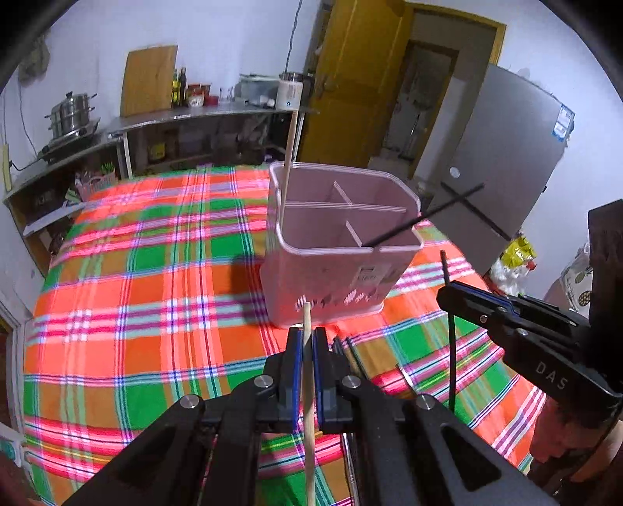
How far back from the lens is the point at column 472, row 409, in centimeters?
The point at column 472, row 409 sits about 21.0 centimeters away.
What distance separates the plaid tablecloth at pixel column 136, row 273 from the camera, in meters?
The camera is 0.247 meters from the plaid tablecloth at pixel column 136, row 273.
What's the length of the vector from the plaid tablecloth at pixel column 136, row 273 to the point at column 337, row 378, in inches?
That's roughly 11.2 inches.
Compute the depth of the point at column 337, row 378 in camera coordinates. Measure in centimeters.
Roughly 8.3 centimeters.
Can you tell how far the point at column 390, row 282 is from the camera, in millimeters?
Roughly 256 millimeters.
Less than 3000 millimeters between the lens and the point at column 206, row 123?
Yes
